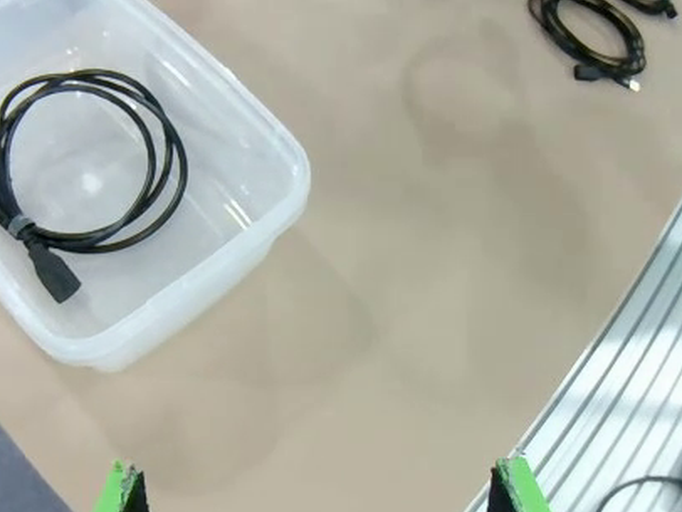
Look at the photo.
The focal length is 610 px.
The depth of the spot at <597, 88> is 668 mm.
The spot at <573, 183> appears at a camera distance of 590 mm.
Given the spot at <578, 94> and the spot at <157, 311>, the farther one from the lens is the spot at <578, 94>.
The distance between the lens and the spot at <146, 464> is 397 mm.
The estimated distance from the spot at <597, 88> to the spot at <157, 311> is 577 mm.
The direct distance between the spot at <98, 455> and the spot at <367, 487> works out to 196 mm.
The picture puts the spot at <98, 455> at a depth of 393 mm.
